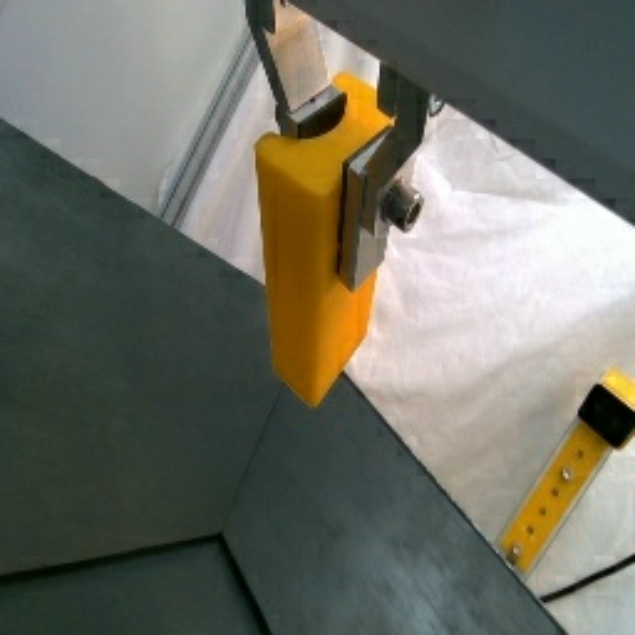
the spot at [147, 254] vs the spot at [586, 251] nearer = the spot at [147, 254]
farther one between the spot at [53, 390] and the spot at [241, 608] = the spot at [241, 608]
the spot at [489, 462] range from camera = 18.5 inches
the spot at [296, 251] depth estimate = 4.9 inches
